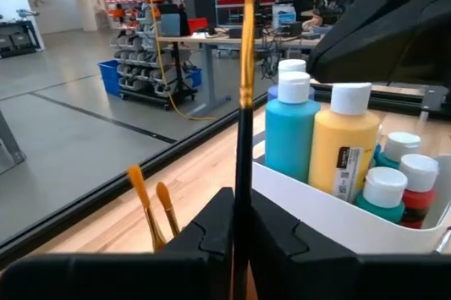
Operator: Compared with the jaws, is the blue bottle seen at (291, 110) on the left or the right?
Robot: Right.
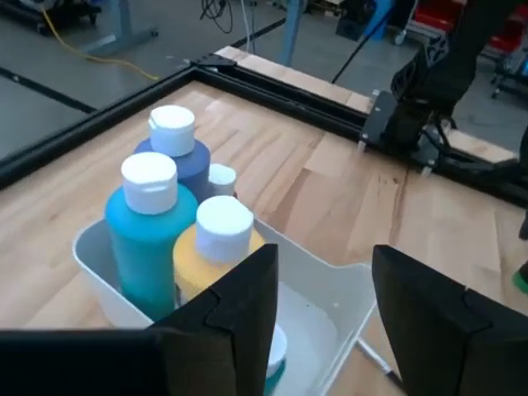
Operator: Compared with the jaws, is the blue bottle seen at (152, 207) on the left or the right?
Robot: Left.
